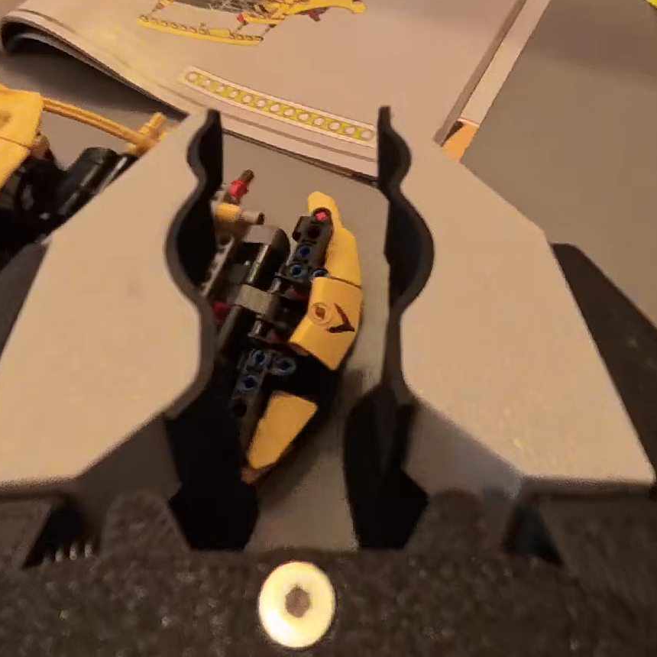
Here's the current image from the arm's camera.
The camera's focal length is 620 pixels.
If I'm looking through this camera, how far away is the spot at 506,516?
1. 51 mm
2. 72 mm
2
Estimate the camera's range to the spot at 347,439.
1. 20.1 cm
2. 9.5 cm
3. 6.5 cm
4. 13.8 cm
1
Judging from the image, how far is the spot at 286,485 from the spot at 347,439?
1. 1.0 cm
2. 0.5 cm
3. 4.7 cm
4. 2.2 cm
4
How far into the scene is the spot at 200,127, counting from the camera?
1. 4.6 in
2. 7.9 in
1
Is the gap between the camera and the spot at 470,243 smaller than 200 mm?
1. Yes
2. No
1
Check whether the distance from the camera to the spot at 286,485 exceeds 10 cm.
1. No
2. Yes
2
